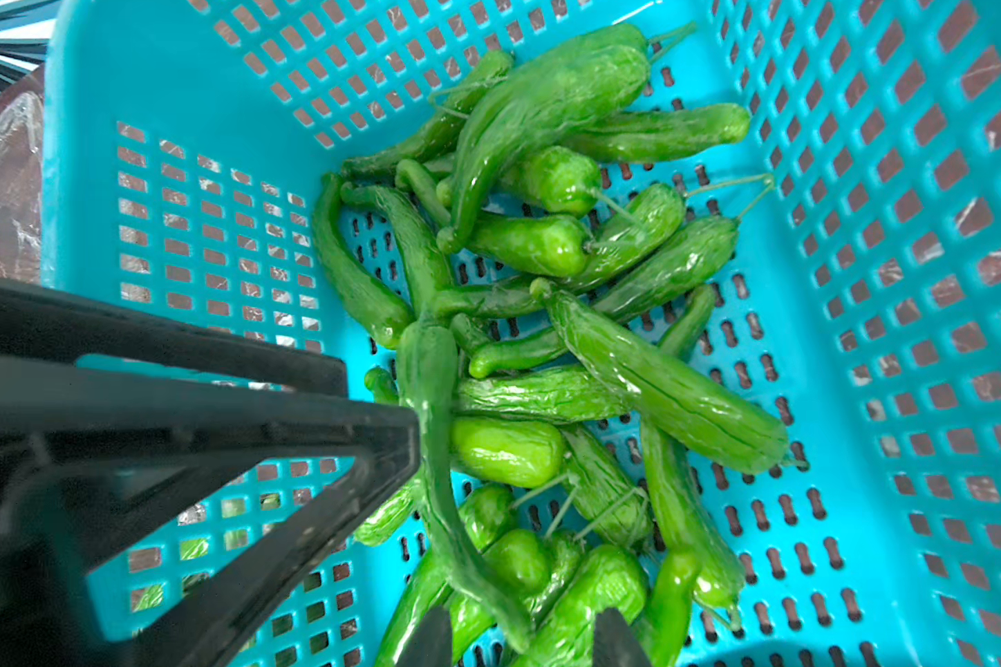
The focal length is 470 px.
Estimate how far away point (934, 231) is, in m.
0.113
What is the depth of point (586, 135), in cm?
19.0
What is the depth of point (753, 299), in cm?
17.7
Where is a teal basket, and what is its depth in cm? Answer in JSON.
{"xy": [952, 316], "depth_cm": 11.5}
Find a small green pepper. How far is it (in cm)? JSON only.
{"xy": [431, 143], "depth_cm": 22.1}
